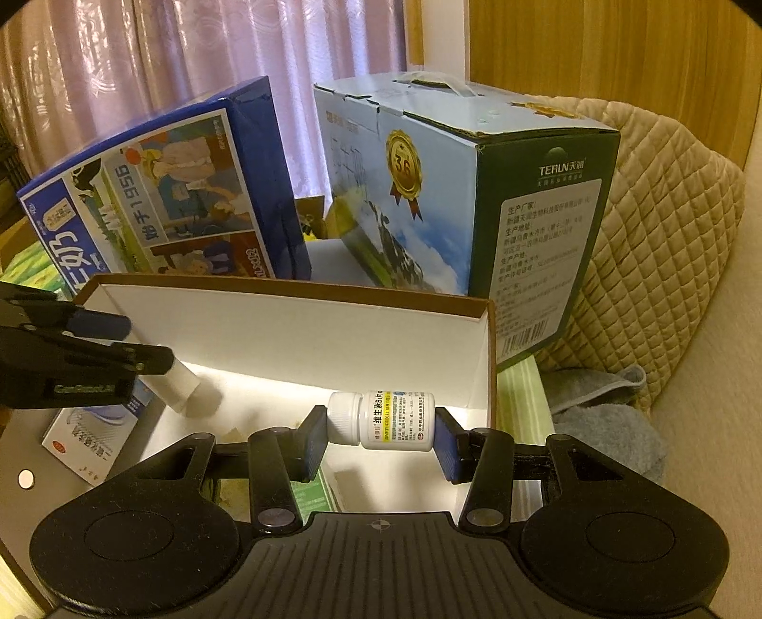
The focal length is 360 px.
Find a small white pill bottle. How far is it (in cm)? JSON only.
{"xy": [374, 420], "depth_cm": 13.4}
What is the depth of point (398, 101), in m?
0.20
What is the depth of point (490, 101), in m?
0.19
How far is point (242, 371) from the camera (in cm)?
30.8
